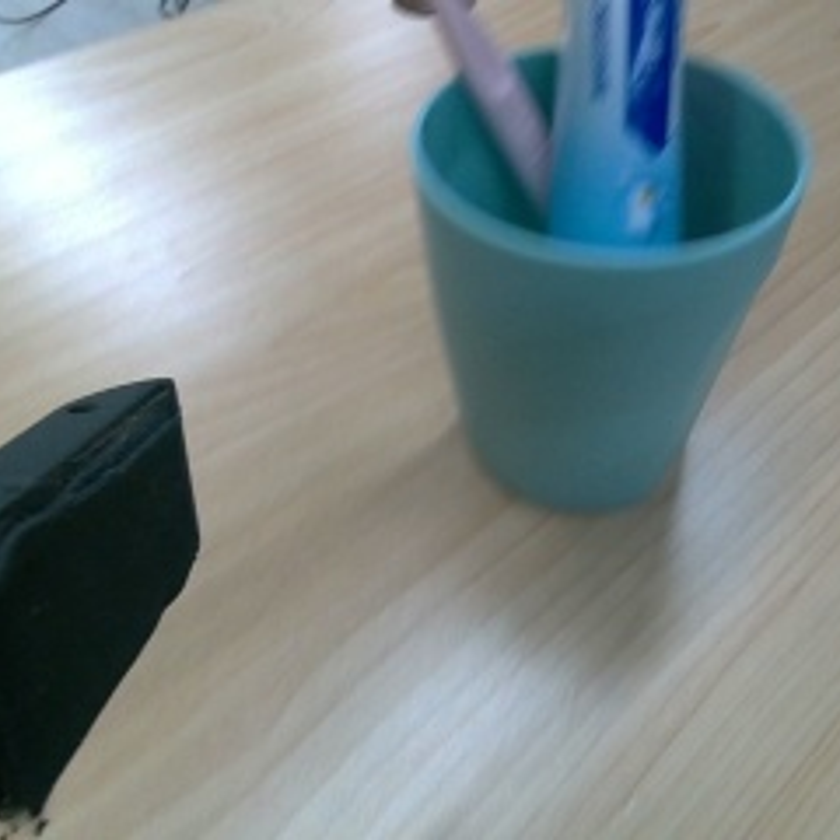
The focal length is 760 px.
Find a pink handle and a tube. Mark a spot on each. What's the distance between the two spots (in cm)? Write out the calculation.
Pink handle: at (498, 96), depth ≈ 18.1 cm
Tube: at (621, 106), depth ≈ 15.8 cm
Offset in the image plane ≈ 2.9 cm
Depth offset = 18.1 - 15.8 = 2.3 cm
Total distance = √(offset in the image plane² + depth offset²) = √(2.9² + 2.3²) = 3.7 cm
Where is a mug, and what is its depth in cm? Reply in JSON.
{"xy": [607, 292], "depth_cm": 14.7}
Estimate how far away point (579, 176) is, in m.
0.170
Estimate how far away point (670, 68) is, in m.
0.158
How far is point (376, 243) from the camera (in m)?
0.299
